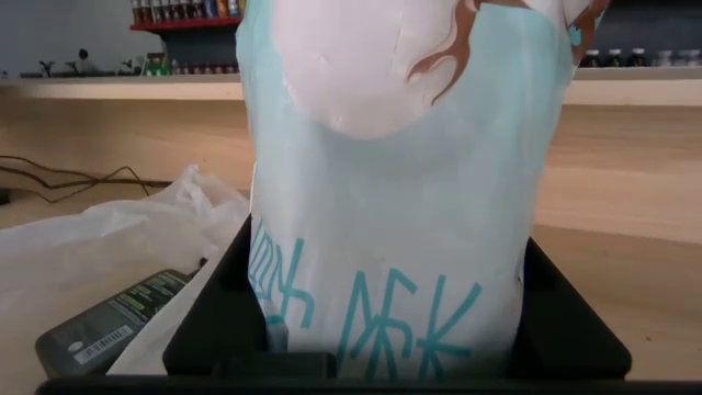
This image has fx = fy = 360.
The bag at (98,263) is at a depth of 30.0 cm.
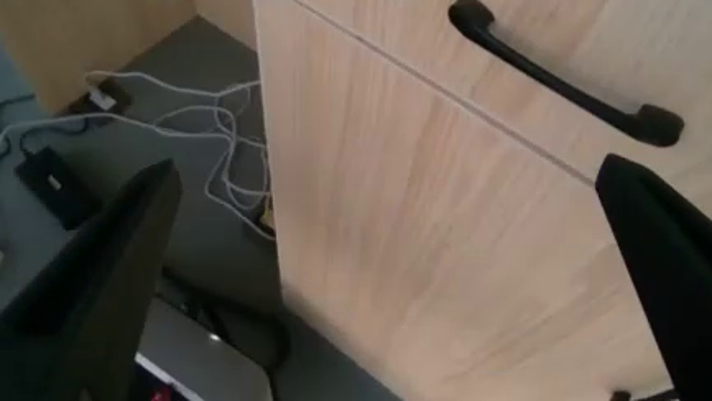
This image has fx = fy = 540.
The black handle at (554,81) is at a depth of 27.5 cm.
